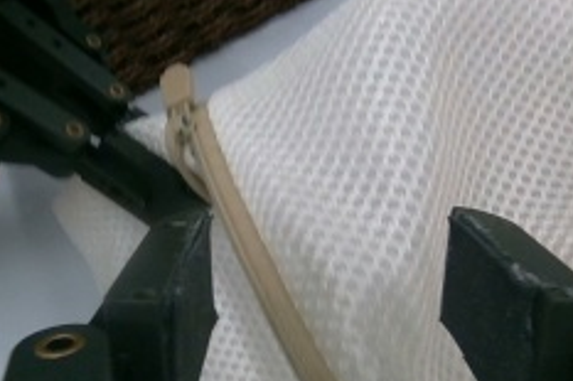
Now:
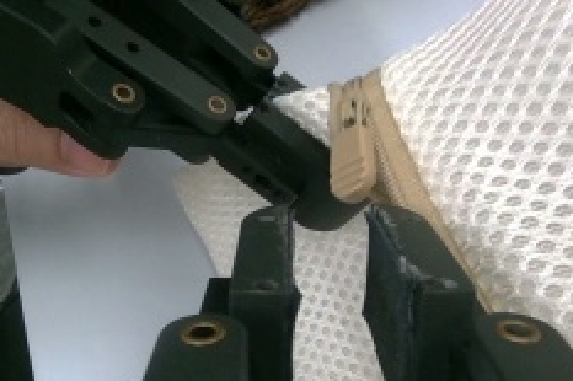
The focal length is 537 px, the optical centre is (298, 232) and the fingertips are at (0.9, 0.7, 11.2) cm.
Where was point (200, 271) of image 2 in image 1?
[85, 289]
